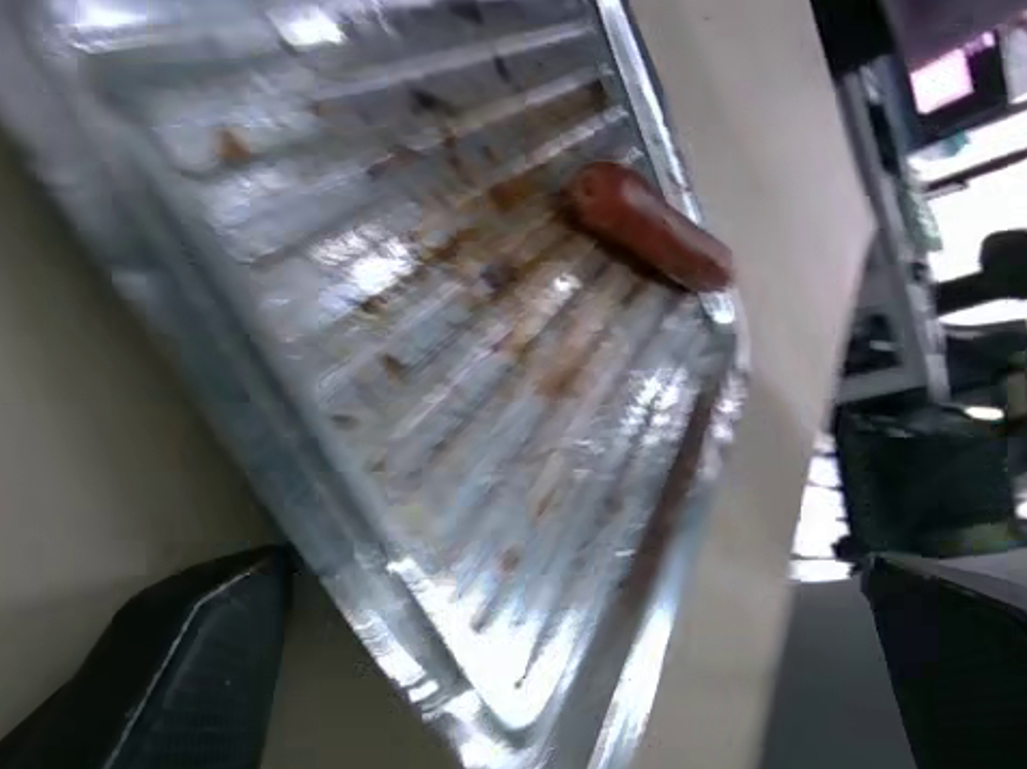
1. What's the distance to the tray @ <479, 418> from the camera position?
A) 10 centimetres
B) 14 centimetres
B)
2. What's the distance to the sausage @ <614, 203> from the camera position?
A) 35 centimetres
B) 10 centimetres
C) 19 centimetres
C)
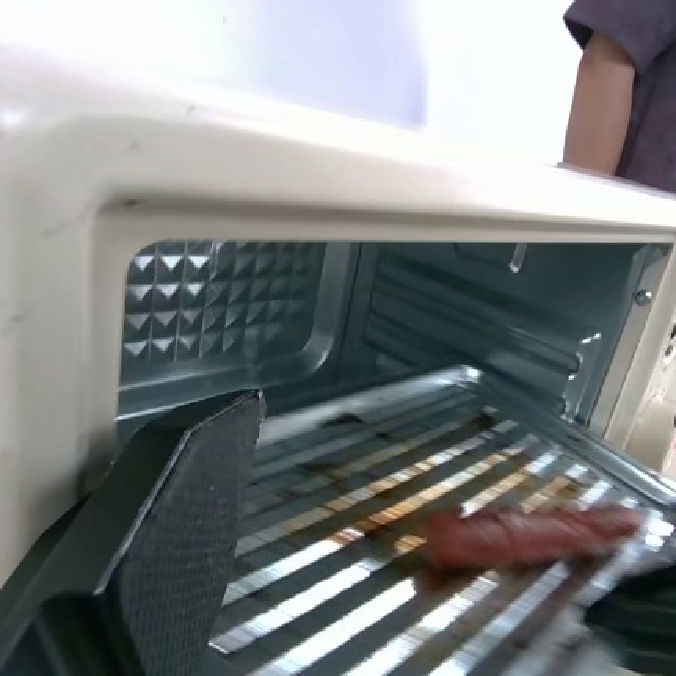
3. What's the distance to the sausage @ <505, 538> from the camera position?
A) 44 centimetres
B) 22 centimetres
B)
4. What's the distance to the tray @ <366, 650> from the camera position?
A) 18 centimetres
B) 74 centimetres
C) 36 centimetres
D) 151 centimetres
A)
